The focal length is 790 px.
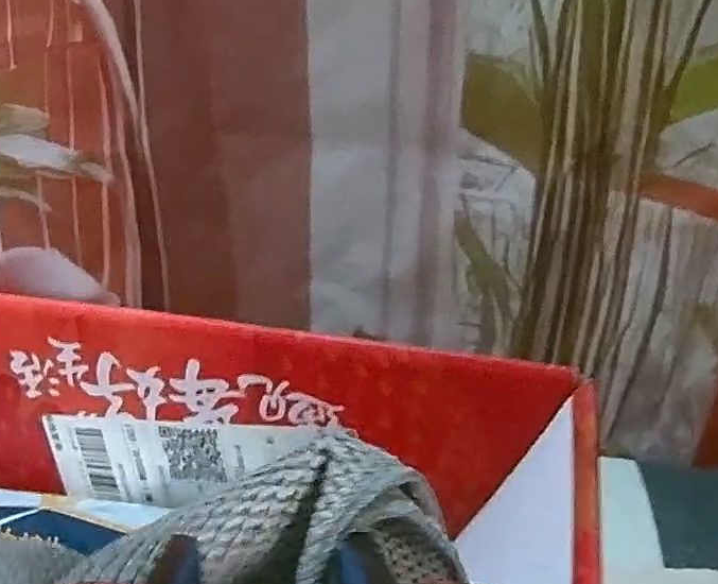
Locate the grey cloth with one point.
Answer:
(307, 494)

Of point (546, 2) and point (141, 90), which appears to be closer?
point (546, 2)

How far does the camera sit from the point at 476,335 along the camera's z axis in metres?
0.536

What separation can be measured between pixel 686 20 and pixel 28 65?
42.5cm

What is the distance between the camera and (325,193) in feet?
1.672

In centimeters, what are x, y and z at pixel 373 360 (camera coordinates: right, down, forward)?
(0.5, 2.3, 26.5)

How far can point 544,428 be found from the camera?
26.1 centimetres

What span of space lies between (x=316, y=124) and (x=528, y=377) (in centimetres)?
28.0

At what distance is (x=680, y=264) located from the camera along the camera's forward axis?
477 millimetres

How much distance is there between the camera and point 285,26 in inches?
18.25

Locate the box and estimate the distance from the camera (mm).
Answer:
(254,366), 276 mm

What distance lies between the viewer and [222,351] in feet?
0.907

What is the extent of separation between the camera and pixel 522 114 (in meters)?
0.462

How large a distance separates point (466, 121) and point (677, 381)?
22.5cm

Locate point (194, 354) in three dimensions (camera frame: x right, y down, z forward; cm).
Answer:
(-5.9, 2.2, 27.9)

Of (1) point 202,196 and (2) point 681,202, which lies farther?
(1) point 202,196

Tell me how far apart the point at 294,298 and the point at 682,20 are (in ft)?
1.037

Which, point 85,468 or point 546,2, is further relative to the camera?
point 546,2

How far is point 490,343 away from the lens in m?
0.536
